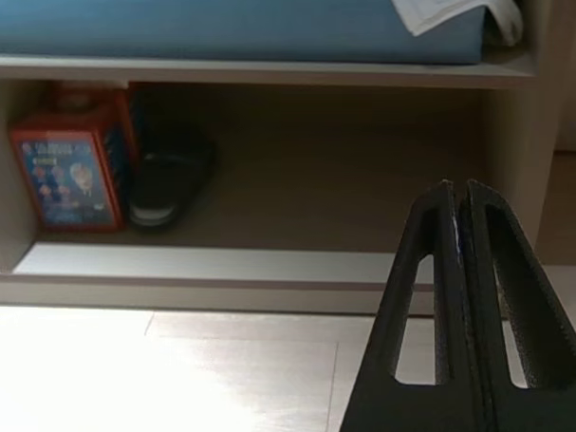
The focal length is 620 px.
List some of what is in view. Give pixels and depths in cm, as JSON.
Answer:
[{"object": "pale floor", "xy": [79, 411], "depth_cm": 93.5}]

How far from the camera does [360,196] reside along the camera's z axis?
114.6 centimetres

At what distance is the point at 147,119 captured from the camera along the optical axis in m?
1.296

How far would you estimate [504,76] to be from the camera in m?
0.735

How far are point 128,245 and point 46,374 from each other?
0.767 ft

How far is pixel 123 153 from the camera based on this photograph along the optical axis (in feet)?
3.682

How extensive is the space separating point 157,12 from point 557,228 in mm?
790

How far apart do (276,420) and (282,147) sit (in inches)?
23.60

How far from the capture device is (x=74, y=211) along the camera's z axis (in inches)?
43.82

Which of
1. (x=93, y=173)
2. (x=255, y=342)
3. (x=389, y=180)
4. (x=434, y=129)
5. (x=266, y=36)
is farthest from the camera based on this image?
(x=434, y=129)

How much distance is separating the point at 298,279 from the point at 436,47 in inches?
16.76

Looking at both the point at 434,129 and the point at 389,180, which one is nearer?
the point at 389,180

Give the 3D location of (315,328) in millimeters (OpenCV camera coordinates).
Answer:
(47, 183, 1007)

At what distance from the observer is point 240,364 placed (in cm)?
96.8

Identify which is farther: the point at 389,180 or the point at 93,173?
the point at 389,180

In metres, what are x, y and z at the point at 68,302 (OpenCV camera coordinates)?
(-0.351, 0.142, 1.091)

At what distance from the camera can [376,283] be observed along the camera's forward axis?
960 mm

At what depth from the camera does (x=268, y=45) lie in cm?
78.7
